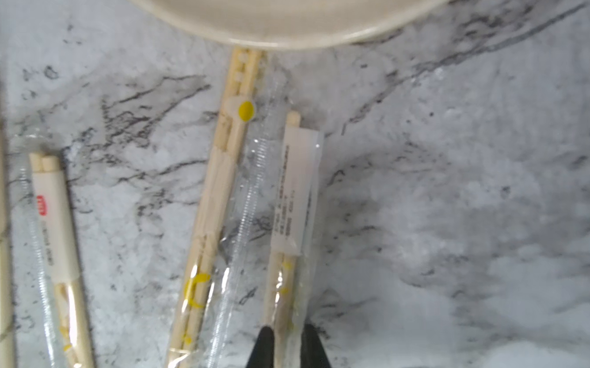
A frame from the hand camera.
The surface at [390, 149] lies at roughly 9.5 cm from the camera.
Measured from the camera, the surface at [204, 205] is 10.2 cm away.
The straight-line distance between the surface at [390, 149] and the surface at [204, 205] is 6.5 cm.
